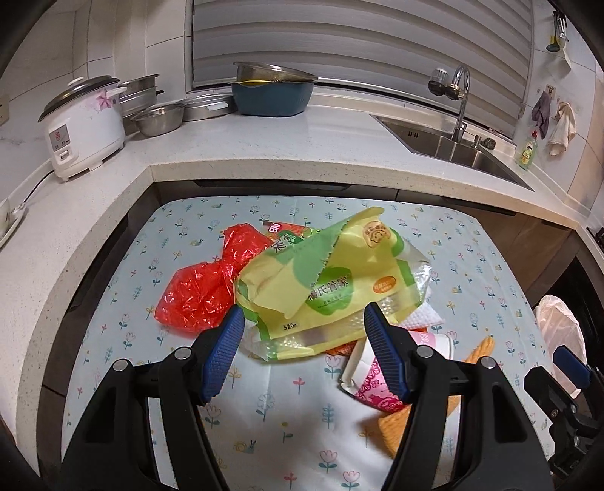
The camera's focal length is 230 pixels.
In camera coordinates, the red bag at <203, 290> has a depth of 21.1 centimeters.
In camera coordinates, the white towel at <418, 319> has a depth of 20.0 centimeters.
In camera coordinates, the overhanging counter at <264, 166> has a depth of 38.5 centimeters.
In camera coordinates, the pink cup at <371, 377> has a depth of 16.7 centimeters.
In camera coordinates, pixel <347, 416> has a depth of 16.7 centimeters.
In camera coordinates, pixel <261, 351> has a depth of 19.2 centimeters.
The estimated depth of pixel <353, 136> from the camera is 51.4 centimeters.
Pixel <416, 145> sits 80.3 centimeters from the camera.
